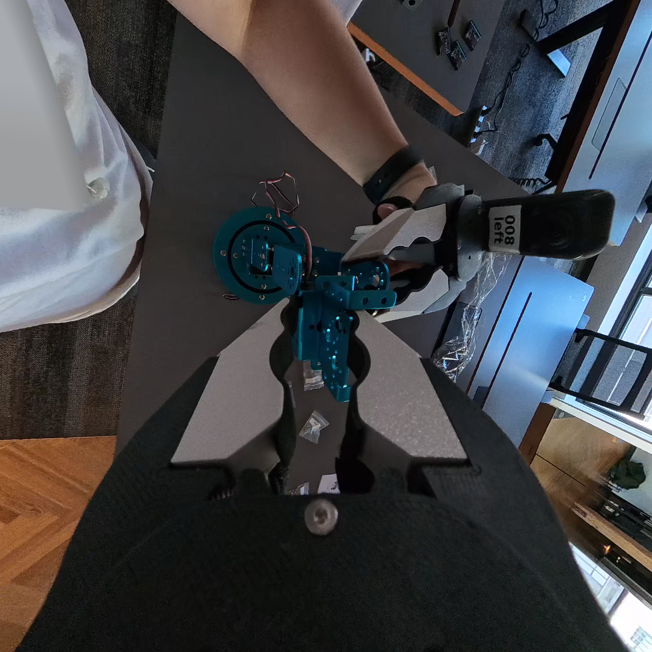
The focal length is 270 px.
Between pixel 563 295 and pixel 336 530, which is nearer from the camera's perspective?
pixel 336 530

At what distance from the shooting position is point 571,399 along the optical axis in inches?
108.40

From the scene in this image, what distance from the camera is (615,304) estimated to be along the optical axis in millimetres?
2522

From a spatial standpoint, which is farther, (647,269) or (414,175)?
(647,269)

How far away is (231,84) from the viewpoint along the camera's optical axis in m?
0.342

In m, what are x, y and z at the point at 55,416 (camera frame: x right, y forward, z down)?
(-1.240, 1.255, 0.415)

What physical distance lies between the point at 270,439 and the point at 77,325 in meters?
1.522

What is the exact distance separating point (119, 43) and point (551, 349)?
2.500 m

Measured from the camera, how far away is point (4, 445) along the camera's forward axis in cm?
121.9

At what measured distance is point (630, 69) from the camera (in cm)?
117.5

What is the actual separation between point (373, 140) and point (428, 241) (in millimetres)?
132

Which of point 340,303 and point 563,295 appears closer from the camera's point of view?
point 340,303

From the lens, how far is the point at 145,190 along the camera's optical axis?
34.9cm

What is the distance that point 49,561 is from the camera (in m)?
1.454

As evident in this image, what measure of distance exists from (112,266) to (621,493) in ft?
25.326

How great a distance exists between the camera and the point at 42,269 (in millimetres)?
242

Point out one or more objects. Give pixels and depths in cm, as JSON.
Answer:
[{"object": "dark table", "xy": [211, 141], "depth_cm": 35.1}, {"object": "blue perforated bracket", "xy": [324, 345], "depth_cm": 14.8}]

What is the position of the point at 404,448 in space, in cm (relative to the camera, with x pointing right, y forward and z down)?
(1.9, 6.5, 2.9)
